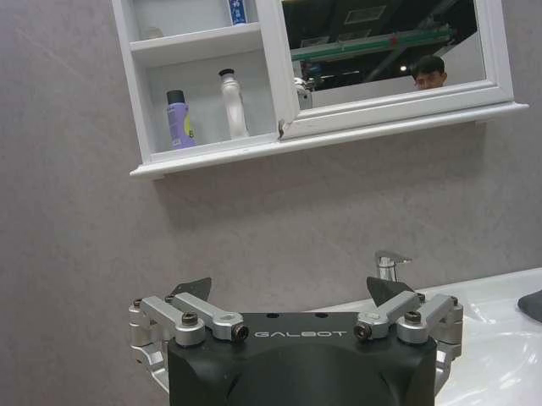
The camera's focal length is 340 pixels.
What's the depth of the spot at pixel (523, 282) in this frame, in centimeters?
Depth: 76 cm.

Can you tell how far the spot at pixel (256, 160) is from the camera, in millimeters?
Depth: 756 mm.

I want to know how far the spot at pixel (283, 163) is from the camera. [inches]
Around 30 in.

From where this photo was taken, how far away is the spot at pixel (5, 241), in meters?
It's about 0.75 m away.

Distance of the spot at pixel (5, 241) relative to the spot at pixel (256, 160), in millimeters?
Somewhere around 602 mm.

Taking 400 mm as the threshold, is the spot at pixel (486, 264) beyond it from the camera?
yes

